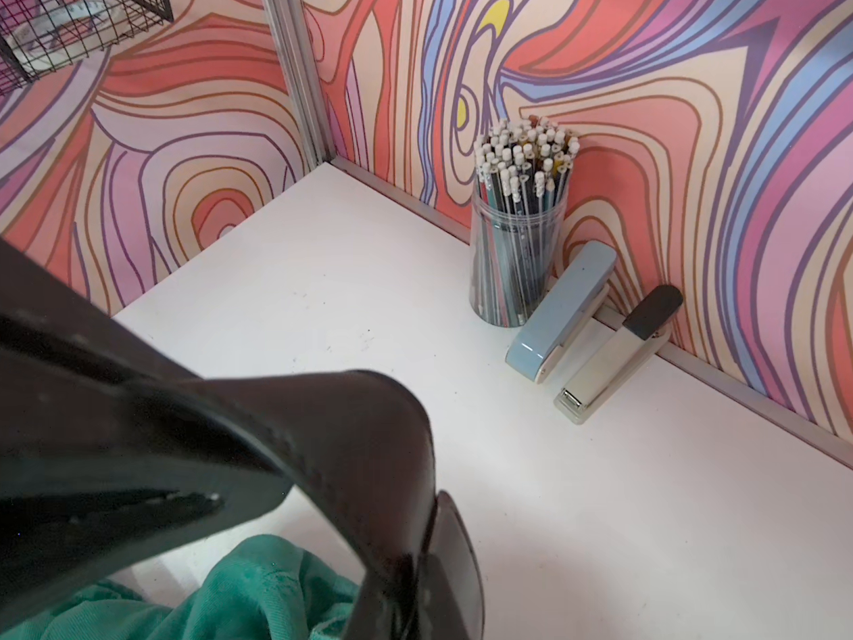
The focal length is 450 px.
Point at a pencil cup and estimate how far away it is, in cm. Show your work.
Position in the image: (512, 241)
Edge pixels: (473, 257), (549, 266)
Size in pixels = sqrt((549 - 473)^2 + (266 - 257)^2) = 77 px
Actual size: about 7.6 cm
Depth = focal length * actual size / size in pixels = 450 * 7.6 / 77 = 44.4 cm
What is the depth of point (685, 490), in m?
0.395
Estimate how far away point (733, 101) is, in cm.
34.0
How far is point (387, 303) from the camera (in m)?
0.539
